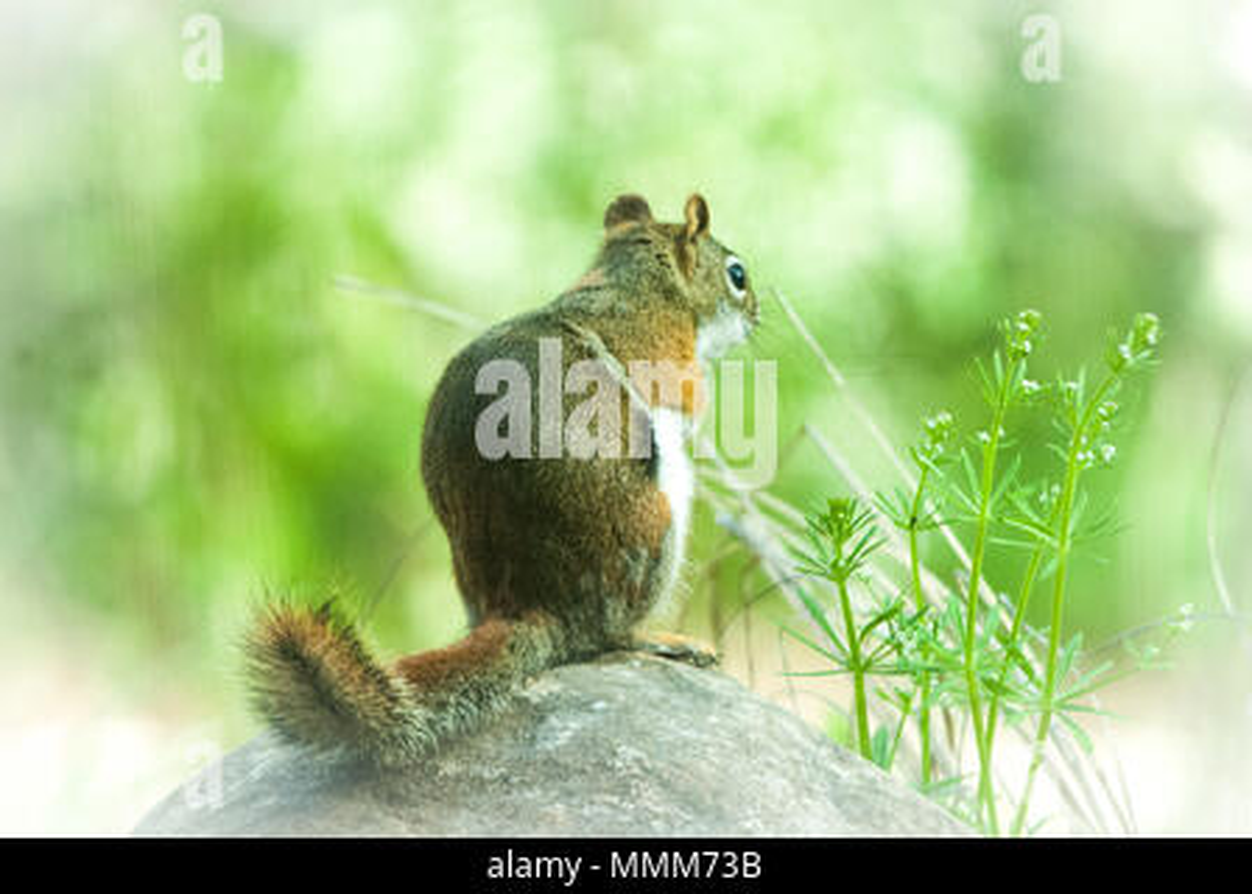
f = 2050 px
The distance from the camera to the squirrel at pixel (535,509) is 71.7cm.
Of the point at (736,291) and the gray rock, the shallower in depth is the gray rock.
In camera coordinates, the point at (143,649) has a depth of 90.1cm.
